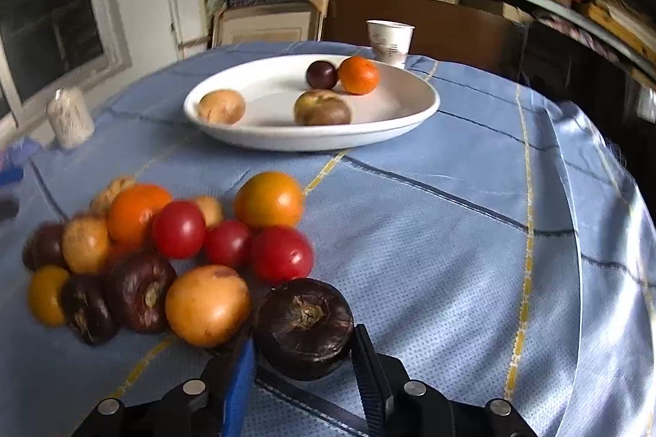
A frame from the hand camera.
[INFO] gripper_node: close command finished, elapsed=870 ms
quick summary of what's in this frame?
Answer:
A gripper is closing on a dark round fruit beside a pile of mixed fruit on a cloth-covered table, with an oval plate holding a few more pieces and a paper cup behind it.
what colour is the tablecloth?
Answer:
The tablecloth is blue, with yellow and dark stripes.
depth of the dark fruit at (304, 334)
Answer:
10.7 cm.
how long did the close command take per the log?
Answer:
It took 870 ms.
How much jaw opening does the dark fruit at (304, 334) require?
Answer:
3.7 cm.
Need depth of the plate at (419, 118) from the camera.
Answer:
19.6 cm.
